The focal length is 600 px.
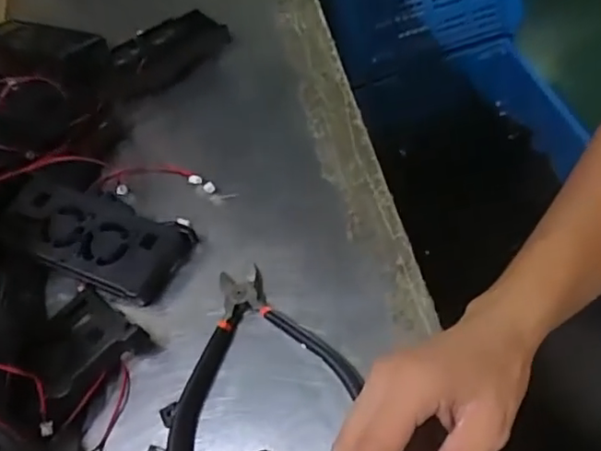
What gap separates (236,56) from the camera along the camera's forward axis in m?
0.582

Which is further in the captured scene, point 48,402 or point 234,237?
point 234,237

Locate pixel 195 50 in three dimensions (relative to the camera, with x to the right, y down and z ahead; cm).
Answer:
(-9.6, -16.2, 57.7)

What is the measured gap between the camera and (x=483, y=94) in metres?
1.217

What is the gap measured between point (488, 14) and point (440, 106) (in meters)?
0.189

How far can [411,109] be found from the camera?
4.017 ft

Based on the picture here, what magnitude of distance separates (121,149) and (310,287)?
0.233 m

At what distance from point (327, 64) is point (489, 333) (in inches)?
12.24

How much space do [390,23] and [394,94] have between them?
133 mm

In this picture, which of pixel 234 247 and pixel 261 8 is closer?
pixel 234 247

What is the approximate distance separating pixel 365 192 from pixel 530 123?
2.952ft

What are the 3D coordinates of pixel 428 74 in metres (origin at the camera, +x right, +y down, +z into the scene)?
(0.256, -0.301, 1.206)

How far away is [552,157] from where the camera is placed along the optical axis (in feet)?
4.084

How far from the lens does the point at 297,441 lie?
0.355 meters

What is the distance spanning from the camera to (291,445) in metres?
0.354

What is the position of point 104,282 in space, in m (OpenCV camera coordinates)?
(-0.143, 0.042, 0.443)

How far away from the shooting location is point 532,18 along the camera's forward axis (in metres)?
1.704

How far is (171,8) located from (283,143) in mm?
706

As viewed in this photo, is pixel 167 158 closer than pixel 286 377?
No

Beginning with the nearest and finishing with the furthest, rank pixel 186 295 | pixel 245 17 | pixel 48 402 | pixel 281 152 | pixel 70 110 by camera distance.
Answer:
pixel 48 402, pixel 186 295, pixel 281 152, pixel 70 110, pixel 245 17

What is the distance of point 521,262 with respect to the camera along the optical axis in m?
0.356

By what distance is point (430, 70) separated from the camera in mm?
1202

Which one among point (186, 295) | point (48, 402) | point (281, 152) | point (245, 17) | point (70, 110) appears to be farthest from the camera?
point (245, 17)
